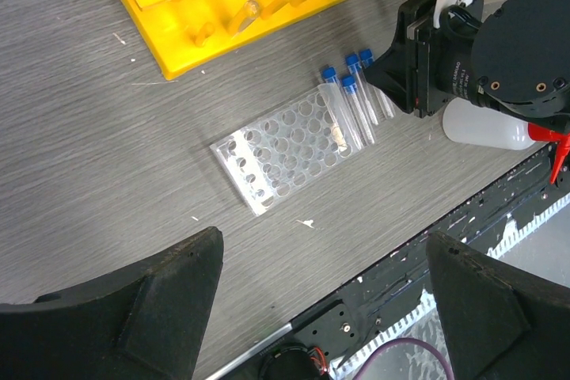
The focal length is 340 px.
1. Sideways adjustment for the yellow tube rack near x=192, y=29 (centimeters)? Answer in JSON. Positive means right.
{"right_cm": -11.2}
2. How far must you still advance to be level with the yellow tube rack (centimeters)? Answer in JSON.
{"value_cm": 20.5}
